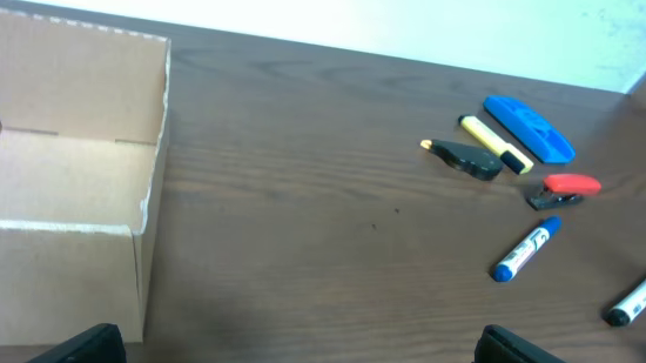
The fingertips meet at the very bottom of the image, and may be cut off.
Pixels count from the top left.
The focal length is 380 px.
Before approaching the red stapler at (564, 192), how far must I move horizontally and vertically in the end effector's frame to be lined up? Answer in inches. 11.7 inches right / 3.7 inches down
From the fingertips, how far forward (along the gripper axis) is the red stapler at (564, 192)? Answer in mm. 316 millimetres
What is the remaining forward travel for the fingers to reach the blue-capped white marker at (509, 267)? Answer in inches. 8.0 inches
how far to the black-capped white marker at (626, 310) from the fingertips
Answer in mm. 371 millimetres
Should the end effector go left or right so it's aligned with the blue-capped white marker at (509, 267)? right
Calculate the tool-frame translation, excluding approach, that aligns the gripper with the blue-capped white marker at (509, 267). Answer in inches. 7.2 inches right / 4.5 inches down
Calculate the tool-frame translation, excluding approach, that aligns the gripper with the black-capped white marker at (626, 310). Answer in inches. 11.2 inches right / 5.8 inches down
